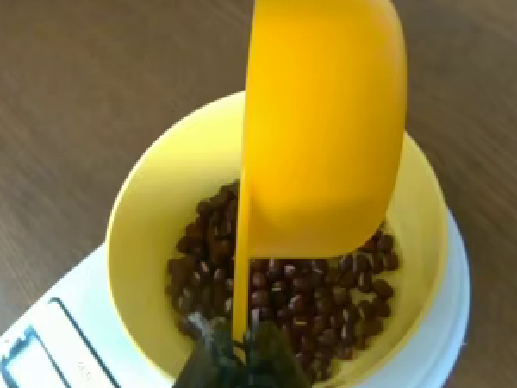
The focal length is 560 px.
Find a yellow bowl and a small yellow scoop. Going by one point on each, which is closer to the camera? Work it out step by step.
Yellow bowl: at (188, 162), depth ≈ 23.5 cm
Small yellow scoop: at (326, 56), depth ≈ 9.8 cm
Depths: 9.8 < 23.5
Answer: small yellow scoop
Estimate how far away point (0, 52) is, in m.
0.409
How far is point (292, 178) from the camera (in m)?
0.097
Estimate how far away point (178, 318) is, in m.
0.216
